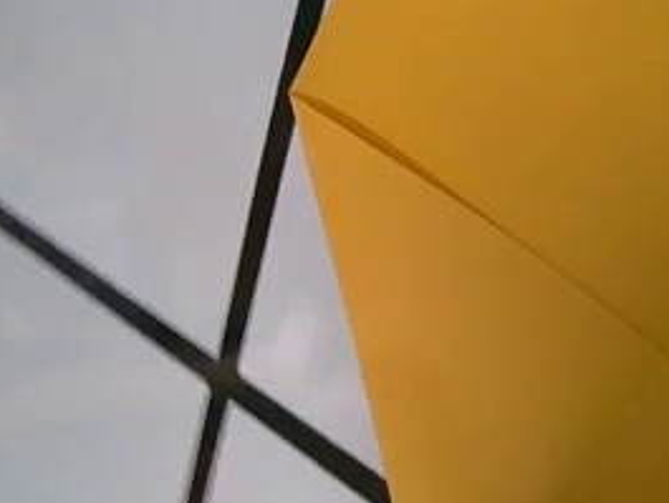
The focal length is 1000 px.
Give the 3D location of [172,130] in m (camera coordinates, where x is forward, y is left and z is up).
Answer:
(0.128, 0.019, 0.015)

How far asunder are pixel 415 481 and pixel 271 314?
2.7cm

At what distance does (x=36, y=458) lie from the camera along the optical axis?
0.516ft

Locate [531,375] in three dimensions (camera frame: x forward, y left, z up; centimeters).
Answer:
(9.4, -1.9, -1.2)

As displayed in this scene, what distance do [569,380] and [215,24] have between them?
0.197 feet

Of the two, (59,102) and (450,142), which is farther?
(59,102)

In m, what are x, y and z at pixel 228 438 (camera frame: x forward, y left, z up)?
(0.127, 0.013, -0.023)

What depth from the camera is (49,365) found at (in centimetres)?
15.2

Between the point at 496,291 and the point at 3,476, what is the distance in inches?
3.91

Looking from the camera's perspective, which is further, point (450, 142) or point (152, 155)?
point (152, 155)

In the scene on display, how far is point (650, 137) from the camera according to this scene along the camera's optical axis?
83mm

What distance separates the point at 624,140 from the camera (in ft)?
0.279

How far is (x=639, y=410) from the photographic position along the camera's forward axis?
0.086 m

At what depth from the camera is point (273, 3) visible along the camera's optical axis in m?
0.114

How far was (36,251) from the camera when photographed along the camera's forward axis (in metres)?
0.151

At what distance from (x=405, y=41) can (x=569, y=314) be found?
3.3 cm

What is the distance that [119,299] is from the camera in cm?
13.9

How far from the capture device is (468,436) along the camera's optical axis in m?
0.100
